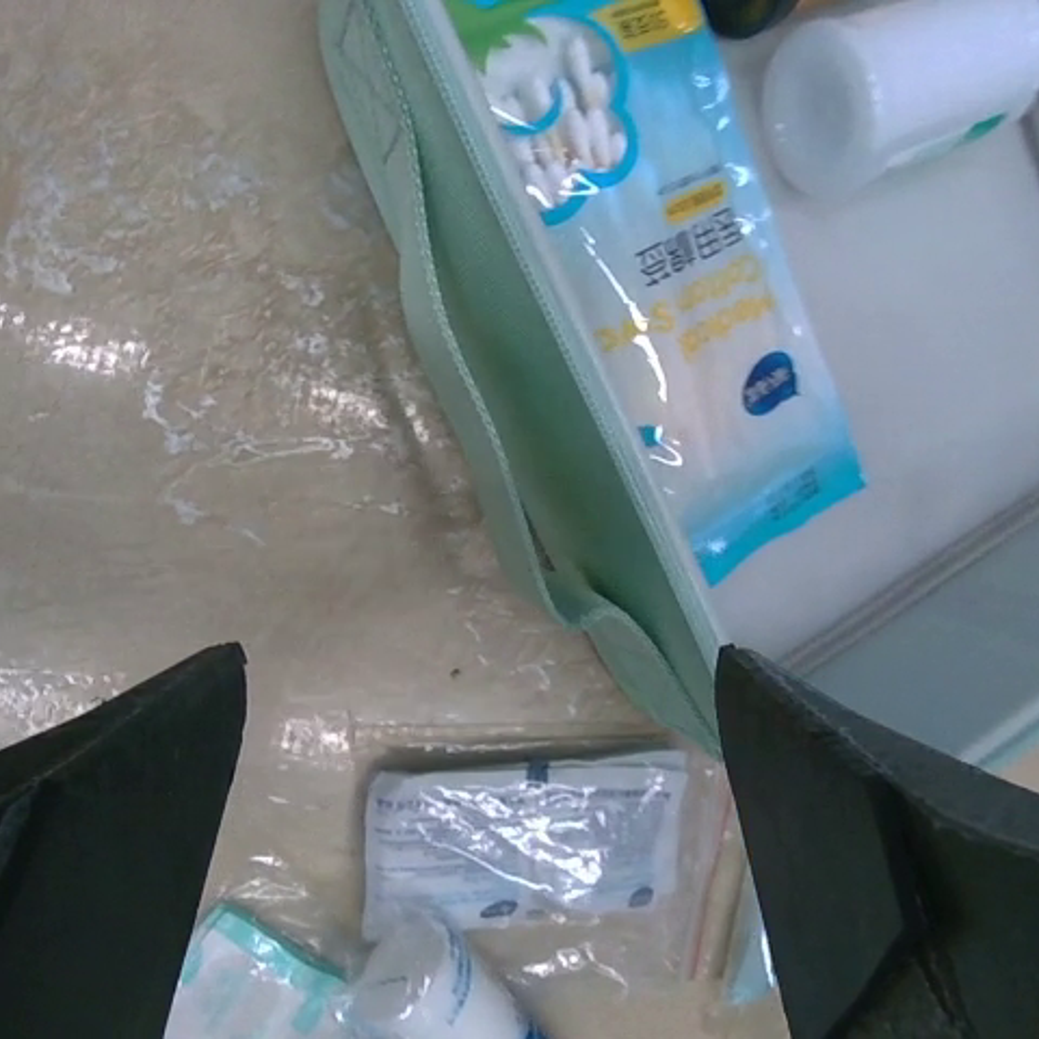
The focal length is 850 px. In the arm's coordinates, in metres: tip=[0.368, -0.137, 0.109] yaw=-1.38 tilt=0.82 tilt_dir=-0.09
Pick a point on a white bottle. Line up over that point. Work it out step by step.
White bottle: pixel (879, 87)
Spot straight below the gripper: (396, 592)
Error right in the picture ≈ 0.119 m
Error up in the picture ≈ 0.134 m
Picture right, in the arm's axes = (cos(yaw), sin(yaw)) = (cos(-1.38), sin(-1.38)) = (0.190, -0.982)
Picture up, in the arm's axes = (-sin(yaw), cos(yaw)) = (0.982, 0.190)
Move = error right × picture right + error up × picture up = 0.119 × (0.190, -0.982) + 0.134 × (0.982, 0.190) = (0.154, -0.091) m
Goal = tip + move = (0.368, -0.137) + (0.154, -0.091) = (0.522, -0.228) m
Length of the move = √(0.154² + (-0.091)²) = 0.179 m
Already lined up (within 0.02 m)? 0.179 ≥ 0.02, so no
